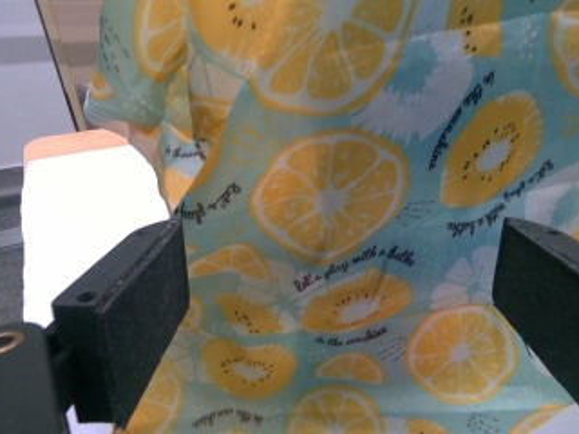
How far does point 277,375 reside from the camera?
0.565 ft

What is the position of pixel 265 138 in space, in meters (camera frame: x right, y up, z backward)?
(-0.007, 0.024, -0.122)

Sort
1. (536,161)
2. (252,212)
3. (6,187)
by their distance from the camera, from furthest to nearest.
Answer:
(6,187)
(536,161)
(252,212)

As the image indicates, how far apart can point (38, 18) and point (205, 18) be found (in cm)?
136.7

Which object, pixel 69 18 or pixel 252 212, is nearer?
pixel 252 212

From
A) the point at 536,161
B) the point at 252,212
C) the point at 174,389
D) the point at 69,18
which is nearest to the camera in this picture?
the point at 252,212

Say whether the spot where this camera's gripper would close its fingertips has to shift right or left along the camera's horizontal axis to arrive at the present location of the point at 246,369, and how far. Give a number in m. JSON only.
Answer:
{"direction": "left", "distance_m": 0.031}

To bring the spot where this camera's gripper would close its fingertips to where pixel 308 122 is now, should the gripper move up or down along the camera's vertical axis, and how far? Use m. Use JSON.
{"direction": "up", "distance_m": 0.032}

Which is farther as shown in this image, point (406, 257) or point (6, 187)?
point (6, 187)

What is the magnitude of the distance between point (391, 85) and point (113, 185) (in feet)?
1.129

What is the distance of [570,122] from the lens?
142 mm

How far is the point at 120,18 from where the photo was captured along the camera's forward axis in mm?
125

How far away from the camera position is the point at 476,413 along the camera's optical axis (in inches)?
7.20

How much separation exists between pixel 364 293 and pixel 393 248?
0.074 ft

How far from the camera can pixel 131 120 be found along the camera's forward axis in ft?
0.479

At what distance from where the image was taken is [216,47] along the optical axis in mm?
118

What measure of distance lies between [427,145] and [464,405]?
0.427 ft

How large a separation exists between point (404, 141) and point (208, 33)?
0.070 meters

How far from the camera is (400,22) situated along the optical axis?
0.113 metres

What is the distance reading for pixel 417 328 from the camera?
17.0cm

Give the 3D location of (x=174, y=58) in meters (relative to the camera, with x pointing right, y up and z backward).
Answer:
(-0.038, 0.052, -0.129)

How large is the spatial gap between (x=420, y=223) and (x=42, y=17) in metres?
1.424

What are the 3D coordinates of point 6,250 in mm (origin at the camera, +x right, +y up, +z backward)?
(-822, -97, -1157)

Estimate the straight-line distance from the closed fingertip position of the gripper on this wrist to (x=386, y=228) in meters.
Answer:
0.040

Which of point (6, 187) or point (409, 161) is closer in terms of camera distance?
point (409, 161)

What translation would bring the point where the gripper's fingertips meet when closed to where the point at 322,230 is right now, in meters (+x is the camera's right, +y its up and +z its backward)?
(-0.001, -0.003, -0.028)

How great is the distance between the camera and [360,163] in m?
0.131
